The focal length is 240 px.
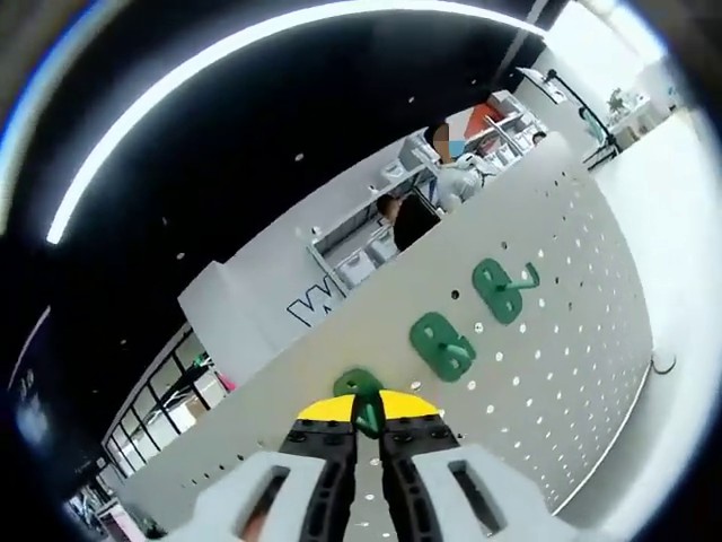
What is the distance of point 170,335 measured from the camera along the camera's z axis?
2.799 m

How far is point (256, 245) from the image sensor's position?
106.20 inches

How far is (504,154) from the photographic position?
7.191ft

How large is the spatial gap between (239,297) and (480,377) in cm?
277.2

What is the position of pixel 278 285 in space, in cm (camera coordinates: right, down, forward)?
(-98.3, 4.6, 265.7)

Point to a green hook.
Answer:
(361, 398)

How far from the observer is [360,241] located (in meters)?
2.737

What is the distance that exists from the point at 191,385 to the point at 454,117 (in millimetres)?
6081

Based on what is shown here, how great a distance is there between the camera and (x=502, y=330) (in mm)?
130

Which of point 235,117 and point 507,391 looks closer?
point 507,391

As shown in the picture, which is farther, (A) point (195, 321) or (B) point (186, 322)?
(B) point (186, 322)

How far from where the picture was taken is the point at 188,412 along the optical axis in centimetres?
266.3

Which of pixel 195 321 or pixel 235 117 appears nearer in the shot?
pixel 235 117

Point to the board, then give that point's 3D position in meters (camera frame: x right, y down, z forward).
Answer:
[564, 316], at (0.155, 0.027, 0.133)

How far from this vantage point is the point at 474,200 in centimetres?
14.0

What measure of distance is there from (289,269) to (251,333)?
866 millimetres

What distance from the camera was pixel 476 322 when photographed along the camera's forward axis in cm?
13.0

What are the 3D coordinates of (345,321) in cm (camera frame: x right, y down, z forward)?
(-0.9, 2.2, 12.8)

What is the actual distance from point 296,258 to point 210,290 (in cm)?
114.0
